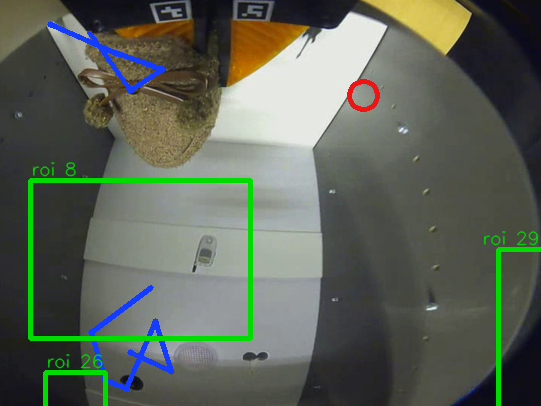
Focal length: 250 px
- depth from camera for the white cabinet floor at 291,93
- 26.9 cm
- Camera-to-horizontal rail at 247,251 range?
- 32.3 cm
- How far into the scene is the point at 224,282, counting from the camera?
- 30.6 cm
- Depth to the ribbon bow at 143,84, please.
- 9.1 cm
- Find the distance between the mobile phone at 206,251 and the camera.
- 31.1 cm
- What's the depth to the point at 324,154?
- 36.1 cm
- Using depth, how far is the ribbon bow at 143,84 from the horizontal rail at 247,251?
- 27.2 cm
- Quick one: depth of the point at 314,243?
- 34.7 cm
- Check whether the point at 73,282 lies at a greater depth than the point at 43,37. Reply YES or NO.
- YES
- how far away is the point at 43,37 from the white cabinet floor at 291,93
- 29.1 cm
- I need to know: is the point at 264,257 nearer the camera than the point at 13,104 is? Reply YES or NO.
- NO
